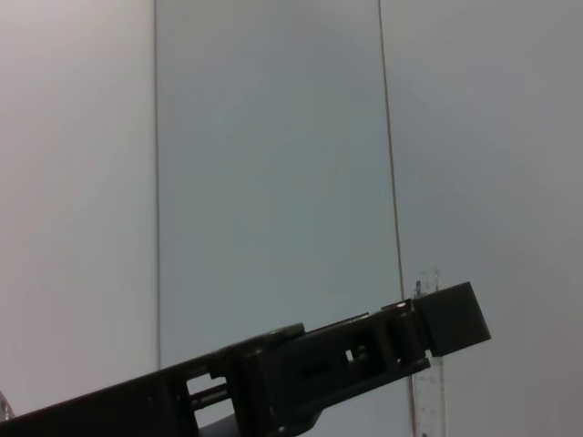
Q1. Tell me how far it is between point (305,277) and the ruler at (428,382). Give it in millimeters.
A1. About 171 millimeters, straight-line.

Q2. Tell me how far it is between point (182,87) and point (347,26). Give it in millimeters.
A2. About 301 millimeters, straight-line.

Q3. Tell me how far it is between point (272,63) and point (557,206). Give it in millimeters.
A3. About 375 millimeters, straight-line.

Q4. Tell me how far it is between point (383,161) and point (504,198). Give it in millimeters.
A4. About 126 millimeters, straight-line.

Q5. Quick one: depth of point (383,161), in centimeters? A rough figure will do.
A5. Roughly 54 centimeters.

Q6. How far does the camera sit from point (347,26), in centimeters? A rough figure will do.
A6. Depth: 59 centimeters.

